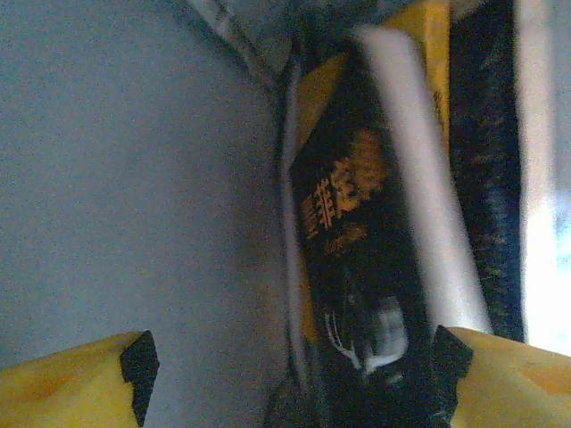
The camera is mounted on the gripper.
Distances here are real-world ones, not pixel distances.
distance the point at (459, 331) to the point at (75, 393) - 82mm
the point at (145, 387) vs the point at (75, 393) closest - the point at (75, 393)
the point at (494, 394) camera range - 66mm
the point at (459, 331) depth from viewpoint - 84mm
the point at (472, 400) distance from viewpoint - 73mm
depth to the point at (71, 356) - 75mm
